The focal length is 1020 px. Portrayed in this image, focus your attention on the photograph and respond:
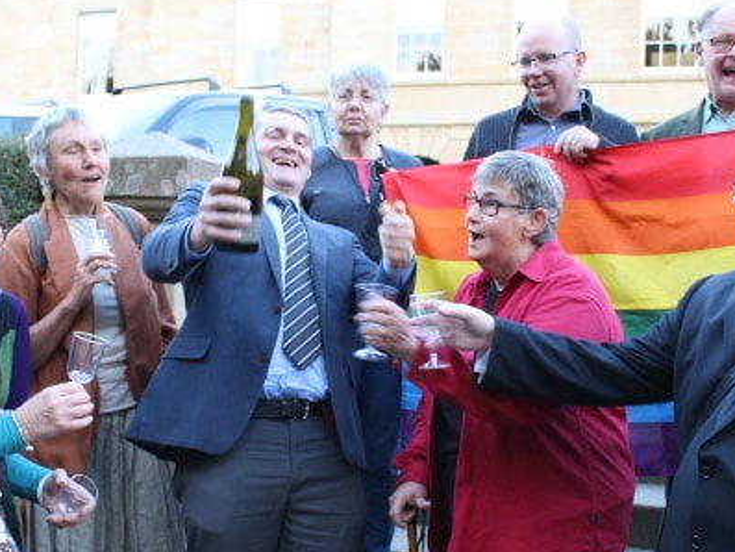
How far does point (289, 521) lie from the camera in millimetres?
3165

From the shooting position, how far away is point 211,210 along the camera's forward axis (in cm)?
287

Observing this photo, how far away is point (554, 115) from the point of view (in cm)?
435

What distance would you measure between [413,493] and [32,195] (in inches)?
246

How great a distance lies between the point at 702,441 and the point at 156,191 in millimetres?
2764

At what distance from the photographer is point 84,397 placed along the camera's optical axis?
2.30 meters

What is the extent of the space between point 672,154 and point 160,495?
239cm

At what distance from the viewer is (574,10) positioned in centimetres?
2468

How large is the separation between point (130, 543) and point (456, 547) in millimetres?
1290

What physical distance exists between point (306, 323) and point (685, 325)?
1182 mm

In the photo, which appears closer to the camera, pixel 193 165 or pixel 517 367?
pixel 517 367

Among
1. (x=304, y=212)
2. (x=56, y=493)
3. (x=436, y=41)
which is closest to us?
(x=56, y=493)

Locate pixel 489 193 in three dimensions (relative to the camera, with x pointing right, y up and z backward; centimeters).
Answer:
(36, 24, -303)

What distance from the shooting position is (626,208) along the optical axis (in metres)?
4.20

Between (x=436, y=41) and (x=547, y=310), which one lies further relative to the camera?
(x=436, y=41)

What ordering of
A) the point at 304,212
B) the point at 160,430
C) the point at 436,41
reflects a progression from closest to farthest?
the point at 160,430
the point at 304,212
the point at 436,41

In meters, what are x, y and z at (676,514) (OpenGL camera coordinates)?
(0.71, -0.55, -2.35)

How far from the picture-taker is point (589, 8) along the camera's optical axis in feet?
80.7

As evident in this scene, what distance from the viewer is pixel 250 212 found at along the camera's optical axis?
3.00 meters

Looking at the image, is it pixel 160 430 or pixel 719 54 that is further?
pixel 719 54

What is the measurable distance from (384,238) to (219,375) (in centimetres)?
66

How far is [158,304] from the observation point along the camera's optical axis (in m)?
3.78

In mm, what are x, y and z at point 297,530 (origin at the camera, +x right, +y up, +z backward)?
(-220, -797, -3153)
